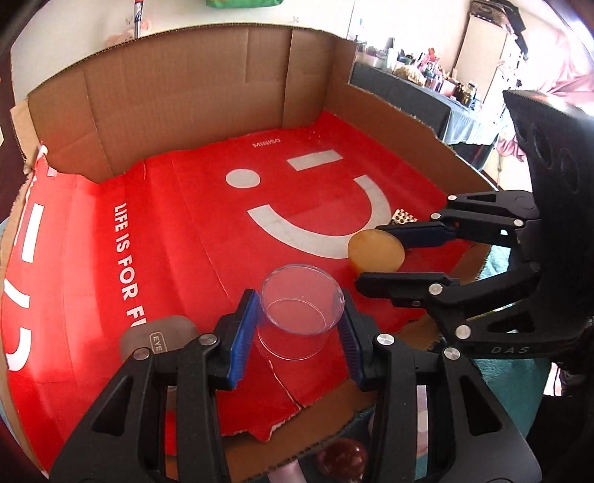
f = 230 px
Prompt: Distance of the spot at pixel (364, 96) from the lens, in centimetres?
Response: approx. 22.1 centimetres

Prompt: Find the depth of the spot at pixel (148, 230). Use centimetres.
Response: approx. 14.9 centimetres

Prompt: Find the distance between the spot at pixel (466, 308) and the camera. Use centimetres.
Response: approx. 8.1 centimetres

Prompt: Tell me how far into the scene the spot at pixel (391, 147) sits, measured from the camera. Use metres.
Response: approx. 0.224 metres

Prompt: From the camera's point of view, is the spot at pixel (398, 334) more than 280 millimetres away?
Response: no

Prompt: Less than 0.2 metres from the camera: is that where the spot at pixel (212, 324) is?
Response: yes

